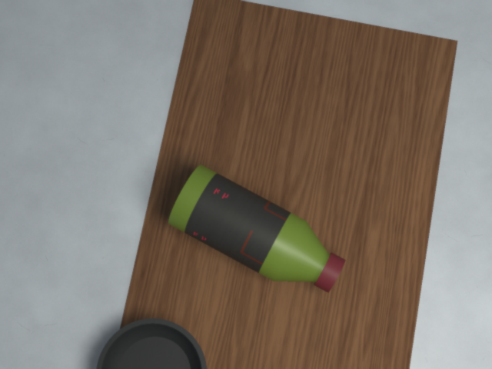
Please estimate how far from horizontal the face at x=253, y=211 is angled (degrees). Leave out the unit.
22
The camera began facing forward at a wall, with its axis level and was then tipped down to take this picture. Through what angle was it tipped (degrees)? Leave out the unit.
78
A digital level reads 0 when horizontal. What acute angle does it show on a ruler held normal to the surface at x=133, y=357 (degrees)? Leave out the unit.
90
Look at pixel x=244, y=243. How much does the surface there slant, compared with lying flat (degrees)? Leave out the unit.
33
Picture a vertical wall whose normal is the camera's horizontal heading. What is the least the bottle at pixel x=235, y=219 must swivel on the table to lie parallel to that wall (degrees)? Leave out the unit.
29
